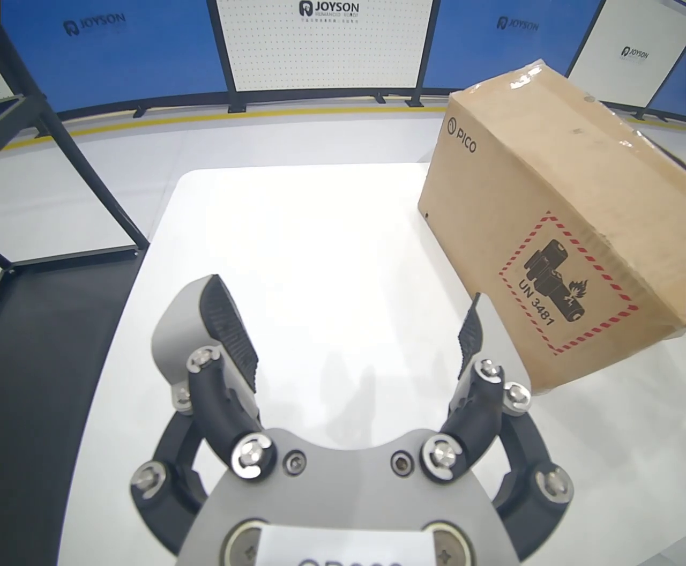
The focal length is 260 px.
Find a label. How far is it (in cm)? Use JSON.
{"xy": [563, 289], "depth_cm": 20.1}
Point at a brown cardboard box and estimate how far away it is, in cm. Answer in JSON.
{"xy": [551, 207], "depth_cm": 20.0}
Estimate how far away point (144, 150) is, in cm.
157.7
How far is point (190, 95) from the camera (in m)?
1.816
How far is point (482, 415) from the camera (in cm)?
7.3
